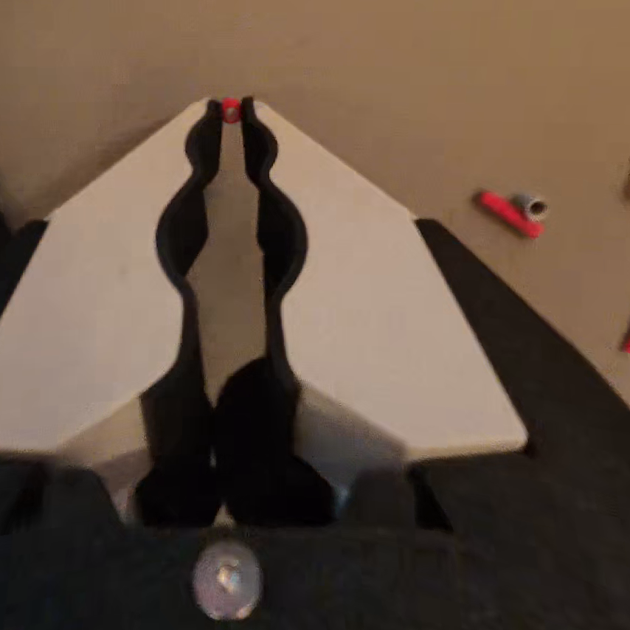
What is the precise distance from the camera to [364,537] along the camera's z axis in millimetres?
60

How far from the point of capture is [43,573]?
0.054 m

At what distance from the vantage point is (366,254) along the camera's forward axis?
0.091 meters

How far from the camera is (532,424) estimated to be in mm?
74

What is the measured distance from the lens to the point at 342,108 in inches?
6.66

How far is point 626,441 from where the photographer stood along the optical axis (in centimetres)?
7.4

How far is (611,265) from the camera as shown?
0.700 ft

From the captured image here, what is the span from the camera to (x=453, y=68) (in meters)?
0.169

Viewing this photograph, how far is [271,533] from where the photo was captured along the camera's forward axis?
0.059m
